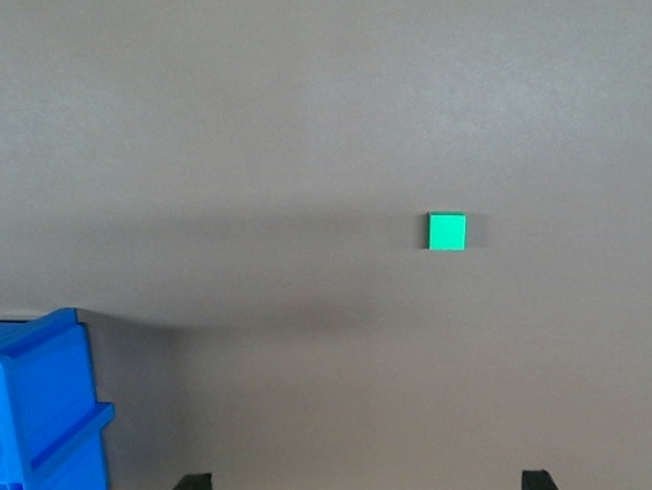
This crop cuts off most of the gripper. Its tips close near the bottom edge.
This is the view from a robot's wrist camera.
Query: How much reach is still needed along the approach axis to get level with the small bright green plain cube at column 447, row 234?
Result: Around 14.5 in to go.
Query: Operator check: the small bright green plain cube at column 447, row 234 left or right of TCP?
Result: Easy: right.
